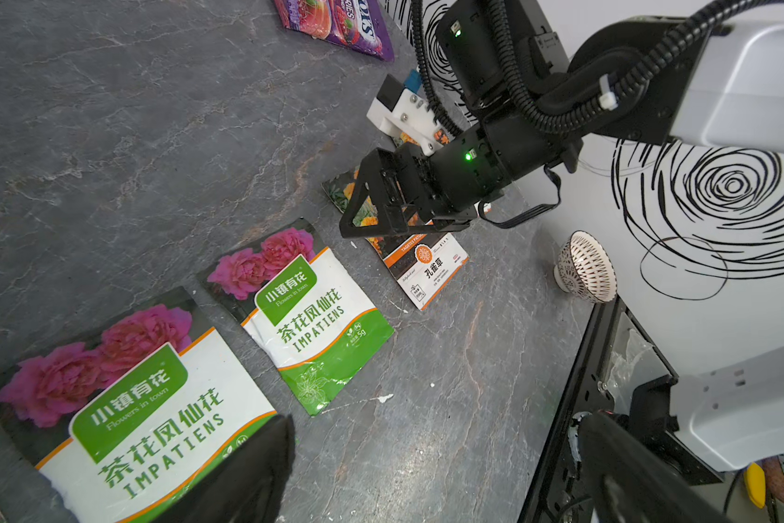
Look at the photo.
Which way across the photo must the green packet @ <282, 283> be dragged so that it reaches the flower-field packet @ <127, 411>? Answer right or left. -> Left
The purple candy bag @ <328, 8> stays where it is. Does the flower-field packet @ <127, 411> need to be moved left or right to reach it? -> Right
Can you tell whether the purple candy bag @ <328, 8> is farther from the camera or closer to it than the green packet @ <282, 283>? -> Farther
In this photo, which way must the flower-field packet @ <127, 411> travel vertically to reach the green packet @ <282, 283>: up or down? -> Up
